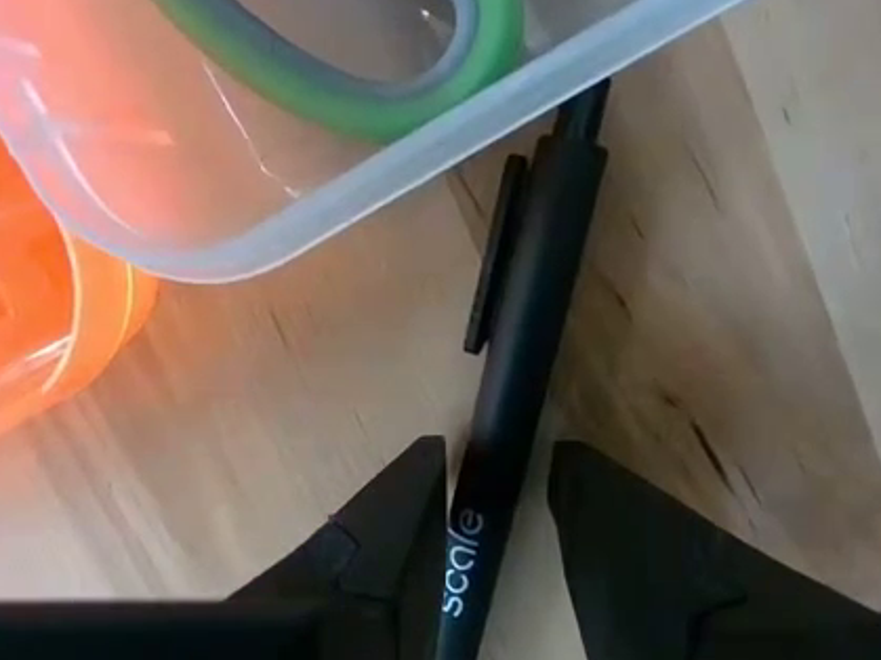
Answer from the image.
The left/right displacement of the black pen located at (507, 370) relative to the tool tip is 2 millimetres to the left.
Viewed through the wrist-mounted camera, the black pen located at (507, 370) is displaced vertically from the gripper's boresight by 20 millimetres up.
